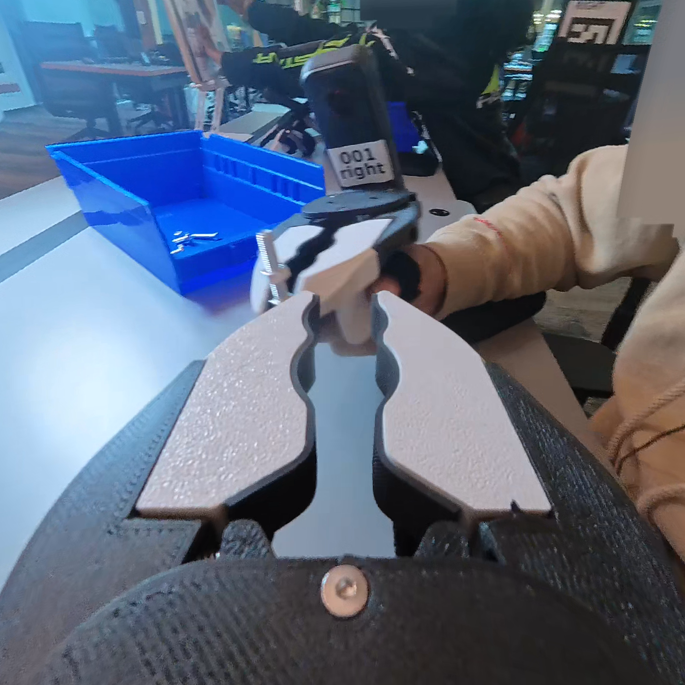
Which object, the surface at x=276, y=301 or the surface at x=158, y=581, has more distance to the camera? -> the surface at x=276, y=301
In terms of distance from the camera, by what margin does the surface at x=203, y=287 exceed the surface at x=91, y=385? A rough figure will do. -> 0.12 m
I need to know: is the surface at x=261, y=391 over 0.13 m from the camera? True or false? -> false
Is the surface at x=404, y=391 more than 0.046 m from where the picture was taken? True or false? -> true
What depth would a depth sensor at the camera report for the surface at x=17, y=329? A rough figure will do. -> 0.36 m
